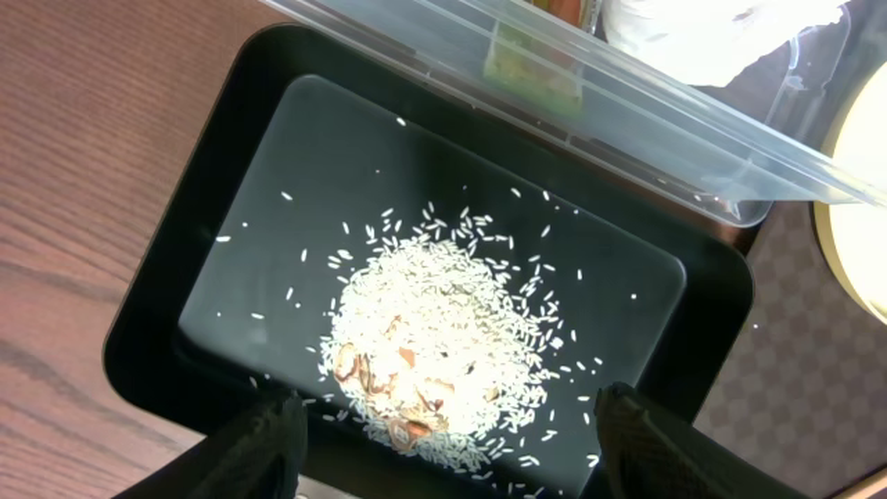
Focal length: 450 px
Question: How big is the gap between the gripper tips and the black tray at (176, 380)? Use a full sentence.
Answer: Measured from the fingertips, the black tray at (176, 380) is 193 millimetres away.

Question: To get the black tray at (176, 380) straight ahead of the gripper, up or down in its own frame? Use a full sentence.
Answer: For pointing at the black tray at (176, 380), the required vertical shift in gripper coordinates is down.

